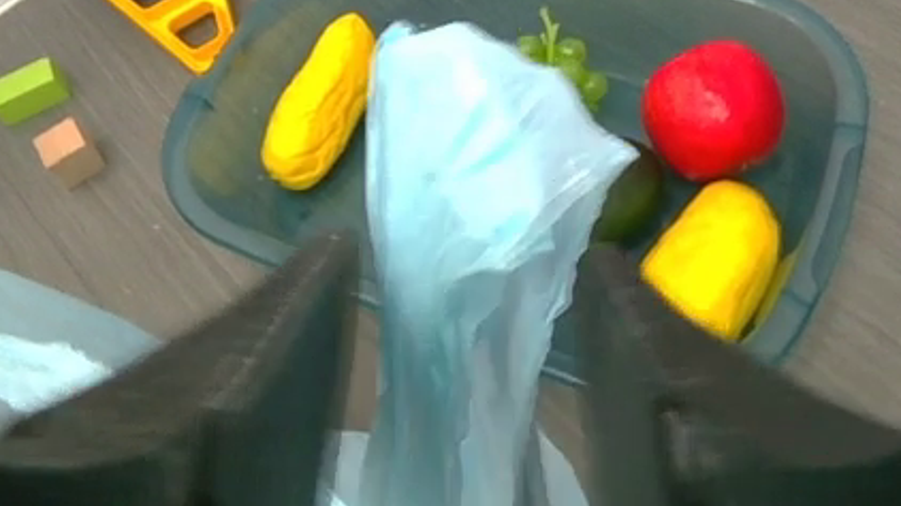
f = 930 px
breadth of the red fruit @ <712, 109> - 75mm
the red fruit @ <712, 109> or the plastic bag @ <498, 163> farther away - The red fruit
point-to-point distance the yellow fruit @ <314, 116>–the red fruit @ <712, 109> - 239mm
